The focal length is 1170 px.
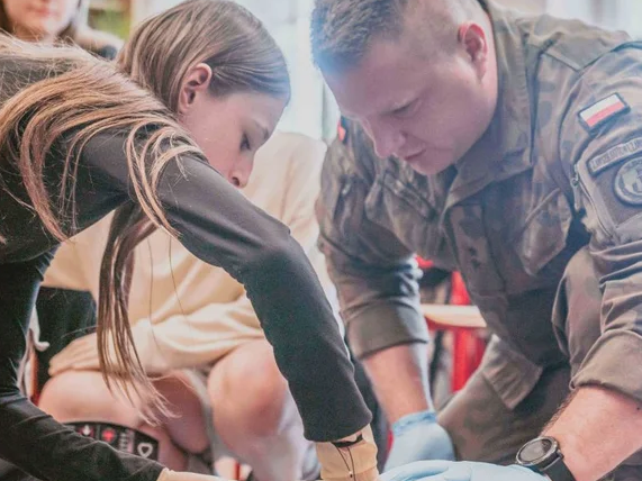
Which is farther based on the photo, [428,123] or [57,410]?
[57,410]

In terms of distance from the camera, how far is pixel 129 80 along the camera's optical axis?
4.43ft

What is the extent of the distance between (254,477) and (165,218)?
99 cm

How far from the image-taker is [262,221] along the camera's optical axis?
1138mm

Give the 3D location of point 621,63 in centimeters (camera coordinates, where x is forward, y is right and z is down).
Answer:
(152, 39, -23)

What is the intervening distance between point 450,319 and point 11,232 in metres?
1.38

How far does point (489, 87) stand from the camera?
63.9 inches

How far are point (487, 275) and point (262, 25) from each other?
1.63 ft

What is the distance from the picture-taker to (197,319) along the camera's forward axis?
2.08 meters

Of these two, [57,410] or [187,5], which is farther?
[57,410]

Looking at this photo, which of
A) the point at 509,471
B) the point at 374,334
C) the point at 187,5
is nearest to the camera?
the point at 509,471

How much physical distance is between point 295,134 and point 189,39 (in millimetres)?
863

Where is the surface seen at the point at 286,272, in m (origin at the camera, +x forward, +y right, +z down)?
(1.11, -0.03, 0.03)

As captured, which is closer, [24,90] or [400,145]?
[24,90]

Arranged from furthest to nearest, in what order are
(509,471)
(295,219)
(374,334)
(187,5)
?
(295,219) > (374,334) > (187,5) > (509,471)

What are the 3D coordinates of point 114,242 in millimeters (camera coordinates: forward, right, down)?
(1458, -253, 2)

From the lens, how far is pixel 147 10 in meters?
6.67

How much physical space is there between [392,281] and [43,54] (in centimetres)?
74

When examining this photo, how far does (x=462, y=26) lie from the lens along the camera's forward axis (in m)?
1.58

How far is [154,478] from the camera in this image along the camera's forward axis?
4.59 feet

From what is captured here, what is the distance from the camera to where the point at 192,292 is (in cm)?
216

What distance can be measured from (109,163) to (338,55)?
44 cm

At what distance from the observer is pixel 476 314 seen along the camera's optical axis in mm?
2501
